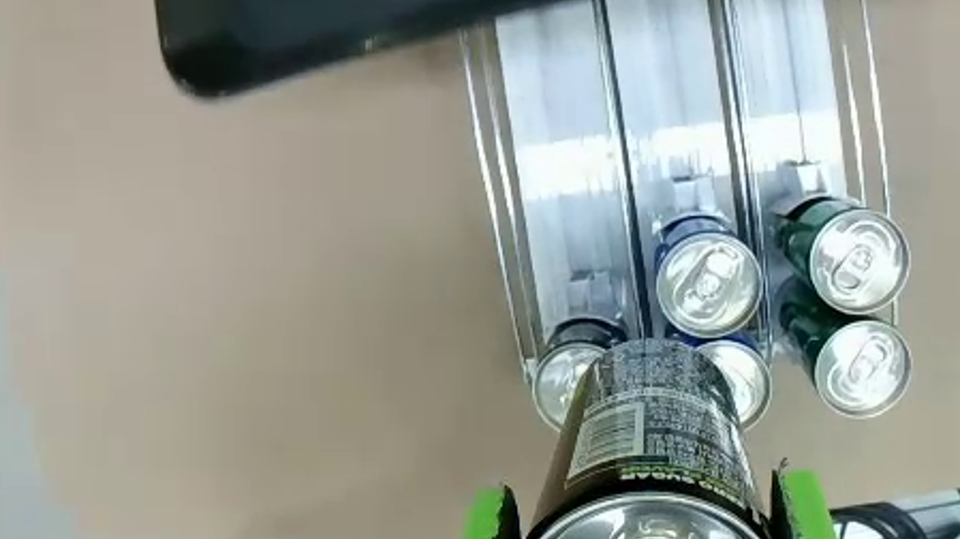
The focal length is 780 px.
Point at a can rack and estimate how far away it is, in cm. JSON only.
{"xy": [713, 93], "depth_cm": 48.2}
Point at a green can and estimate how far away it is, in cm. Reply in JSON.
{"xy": [847, 249], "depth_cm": 36.6}
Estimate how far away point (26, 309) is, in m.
0.561
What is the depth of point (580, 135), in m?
0.493
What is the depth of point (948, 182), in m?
0.490
